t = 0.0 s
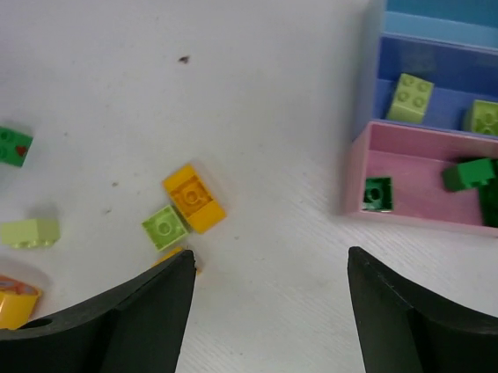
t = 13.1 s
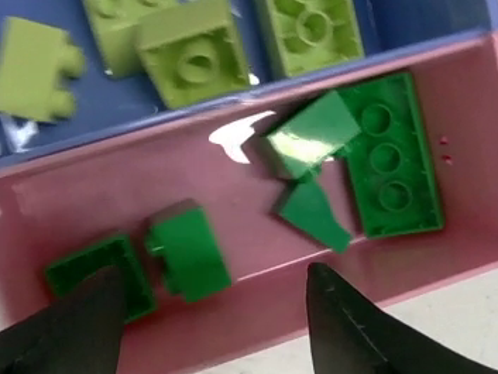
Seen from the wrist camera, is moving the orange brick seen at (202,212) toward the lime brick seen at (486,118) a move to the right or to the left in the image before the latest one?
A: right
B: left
A
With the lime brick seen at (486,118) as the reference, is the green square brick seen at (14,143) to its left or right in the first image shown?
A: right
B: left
B
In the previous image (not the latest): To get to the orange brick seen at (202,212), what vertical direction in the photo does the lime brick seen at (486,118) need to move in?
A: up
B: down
B
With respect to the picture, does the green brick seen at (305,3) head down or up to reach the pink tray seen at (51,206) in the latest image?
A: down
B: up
A
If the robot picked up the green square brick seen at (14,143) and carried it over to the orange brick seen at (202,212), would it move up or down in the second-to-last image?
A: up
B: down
B
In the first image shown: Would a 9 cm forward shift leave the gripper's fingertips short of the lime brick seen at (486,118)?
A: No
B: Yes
B
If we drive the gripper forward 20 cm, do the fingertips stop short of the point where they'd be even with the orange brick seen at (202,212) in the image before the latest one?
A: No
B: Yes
A
